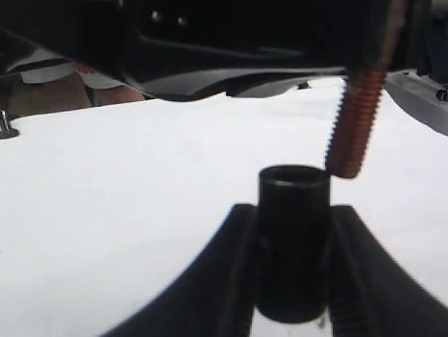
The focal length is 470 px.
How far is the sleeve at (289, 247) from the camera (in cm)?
10.4
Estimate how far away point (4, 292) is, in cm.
34.4
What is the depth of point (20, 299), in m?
0.338
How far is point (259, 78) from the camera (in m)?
0.151
